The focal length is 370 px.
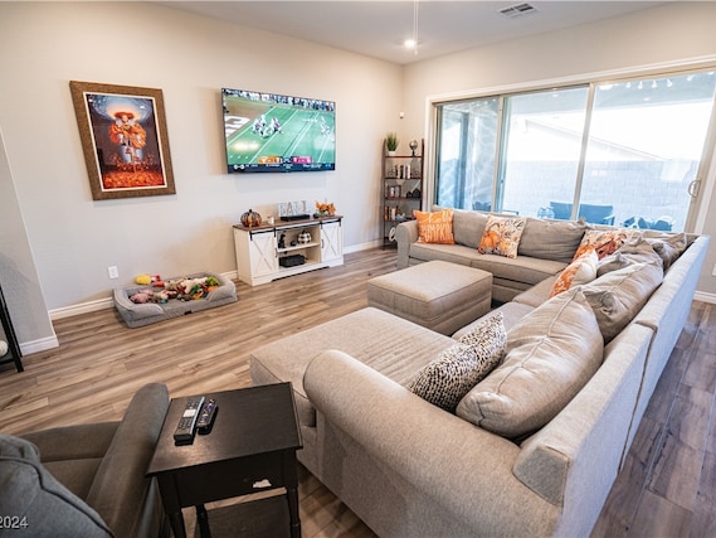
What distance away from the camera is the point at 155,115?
3.46m

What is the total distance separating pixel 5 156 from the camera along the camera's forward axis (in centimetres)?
239

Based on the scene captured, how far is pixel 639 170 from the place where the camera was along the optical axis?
12.6 feet

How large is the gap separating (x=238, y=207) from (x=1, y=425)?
2797 millimetres

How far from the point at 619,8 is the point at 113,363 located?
210 inches

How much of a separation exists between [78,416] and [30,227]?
1912 millimetres

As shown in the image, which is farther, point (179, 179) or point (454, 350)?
point (179, 179)

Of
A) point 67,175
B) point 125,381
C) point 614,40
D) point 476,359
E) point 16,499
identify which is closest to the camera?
point 16,499

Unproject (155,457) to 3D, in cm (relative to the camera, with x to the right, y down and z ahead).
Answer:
(-56, 52, 101)

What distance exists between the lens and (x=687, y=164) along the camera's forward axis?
355cm

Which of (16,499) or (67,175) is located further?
(67,175)

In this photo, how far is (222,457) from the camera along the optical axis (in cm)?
101

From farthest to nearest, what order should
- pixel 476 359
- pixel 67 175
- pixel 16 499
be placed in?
pixel 67 175 → pixel 476 359 → pixel 16 499

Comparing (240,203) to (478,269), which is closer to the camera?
(478,269)

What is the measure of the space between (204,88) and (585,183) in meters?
4.32

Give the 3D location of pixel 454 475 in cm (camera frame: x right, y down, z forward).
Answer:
(23, 49, 87)

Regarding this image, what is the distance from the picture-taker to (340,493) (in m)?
1.45

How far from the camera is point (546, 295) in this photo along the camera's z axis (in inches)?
99.8

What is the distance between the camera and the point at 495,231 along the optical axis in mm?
3616

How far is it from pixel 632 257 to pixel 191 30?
13.6ft

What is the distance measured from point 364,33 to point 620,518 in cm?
467

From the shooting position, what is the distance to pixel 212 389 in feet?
7.44

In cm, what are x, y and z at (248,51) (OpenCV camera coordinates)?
(-119, -237, 397)
